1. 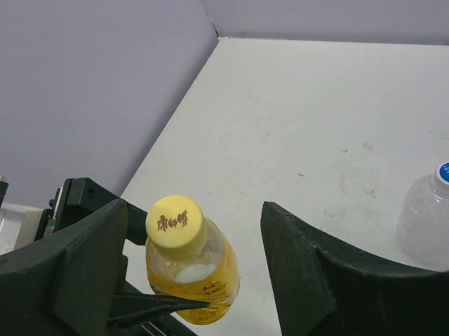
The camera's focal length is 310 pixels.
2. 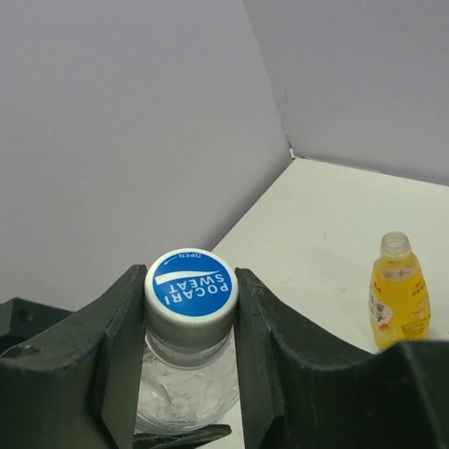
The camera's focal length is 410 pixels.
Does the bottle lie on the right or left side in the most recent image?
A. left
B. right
B
